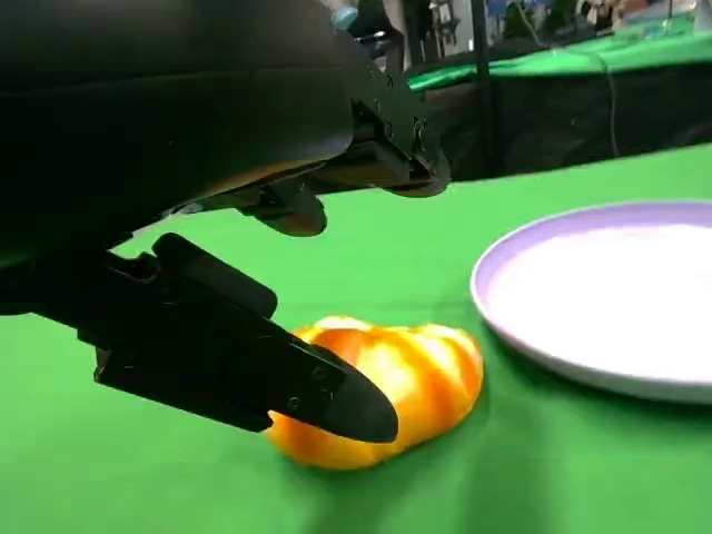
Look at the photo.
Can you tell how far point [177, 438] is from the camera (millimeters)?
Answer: The depth is 236 mm.
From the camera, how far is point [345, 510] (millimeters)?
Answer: Maybe 172 mm.
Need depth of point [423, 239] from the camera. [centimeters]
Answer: 42.2 cm, roughly.
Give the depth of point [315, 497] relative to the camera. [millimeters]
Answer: 180 mm, roughly.
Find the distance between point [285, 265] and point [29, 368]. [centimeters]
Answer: Just about 23.4 cm.
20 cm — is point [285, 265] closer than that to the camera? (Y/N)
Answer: N
